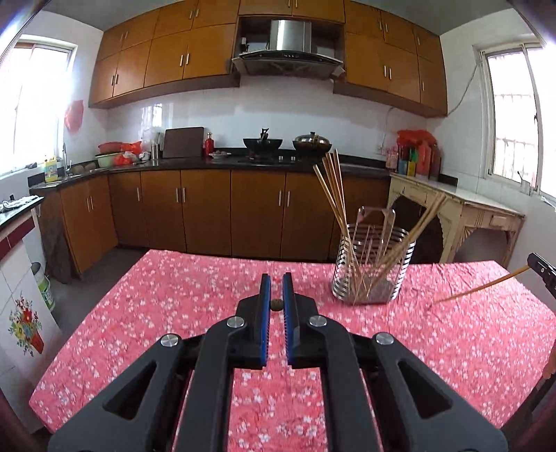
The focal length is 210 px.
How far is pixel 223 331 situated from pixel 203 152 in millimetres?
1988

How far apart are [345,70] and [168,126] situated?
1.698m

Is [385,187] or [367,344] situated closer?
[367,344]

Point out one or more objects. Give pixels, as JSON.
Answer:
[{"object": "chopstick", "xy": [277, 305]}, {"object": "wire utensil holder", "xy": [374, 266]}]

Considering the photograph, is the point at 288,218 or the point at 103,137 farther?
the point at 103,137

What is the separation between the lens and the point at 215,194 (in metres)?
1.443

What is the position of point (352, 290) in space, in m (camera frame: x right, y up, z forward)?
(0.134, -0.117, 0.359)

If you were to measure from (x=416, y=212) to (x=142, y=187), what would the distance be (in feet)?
7.043

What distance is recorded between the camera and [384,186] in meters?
1.425

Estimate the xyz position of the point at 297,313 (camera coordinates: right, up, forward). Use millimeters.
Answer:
(9, -38, 87)

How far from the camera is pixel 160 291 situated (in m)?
0.348

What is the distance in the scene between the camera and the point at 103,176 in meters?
1.303

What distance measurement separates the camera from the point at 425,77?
124.3cm

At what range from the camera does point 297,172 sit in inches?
54.95

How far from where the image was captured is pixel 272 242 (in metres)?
1.586

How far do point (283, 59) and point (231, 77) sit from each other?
1.424ft

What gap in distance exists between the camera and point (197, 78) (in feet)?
4.350

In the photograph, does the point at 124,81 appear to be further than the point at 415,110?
No
